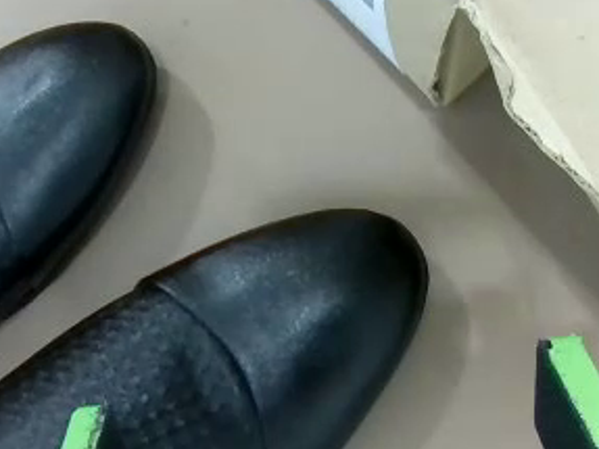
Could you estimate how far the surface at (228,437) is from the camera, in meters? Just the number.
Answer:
0.212
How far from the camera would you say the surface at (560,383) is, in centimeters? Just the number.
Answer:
12.2
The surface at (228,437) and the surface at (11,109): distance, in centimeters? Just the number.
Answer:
12.0
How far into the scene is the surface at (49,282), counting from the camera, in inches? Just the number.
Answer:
10.5
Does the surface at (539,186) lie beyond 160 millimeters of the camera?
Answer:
Yes
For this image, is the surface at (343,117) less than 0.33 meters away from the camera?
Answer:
Yes
